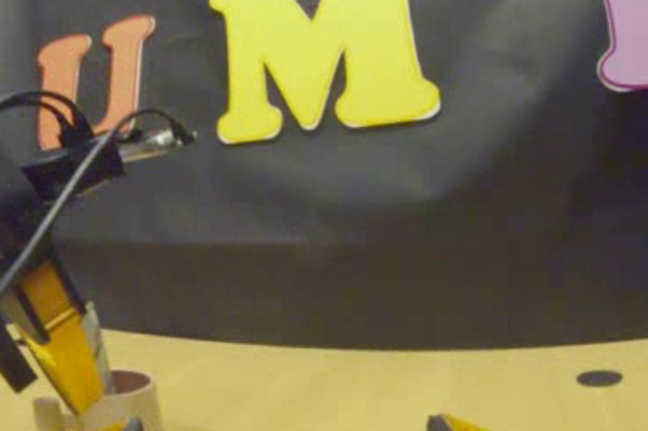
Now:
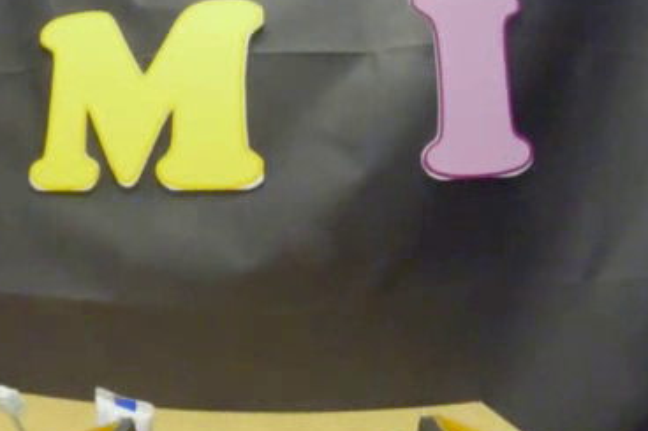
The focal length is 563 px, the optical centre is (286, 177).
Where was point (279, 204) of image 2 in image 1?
[458, 131]
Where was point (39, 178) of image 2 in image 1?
[227, 132]
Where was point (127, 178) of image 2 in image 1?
[309, 121]
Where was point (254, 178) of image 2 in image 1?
[431, 107]
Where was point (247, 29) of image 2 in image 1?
out of view
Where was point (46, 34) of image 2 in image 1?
out of view
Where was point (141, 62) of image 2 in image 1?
[307, 9]
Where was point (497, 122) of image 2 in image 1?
out of view
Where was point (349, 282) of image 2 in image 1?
[539, 208]
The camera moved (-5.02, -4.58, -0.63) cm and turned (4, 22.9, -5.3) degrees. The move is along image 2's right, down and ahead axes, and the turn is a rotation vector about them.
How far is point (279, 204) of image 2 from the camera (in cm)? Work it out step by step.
In image 1: (458, 131)
Lens distortion: too large to triangulate
Depth ≈ 72.3 cm
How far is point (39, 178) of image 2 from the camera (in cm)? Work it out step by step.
In image 1: (227, 132)
Lens distortion: too large to triangulate
Depth ≈ 76.7 cm
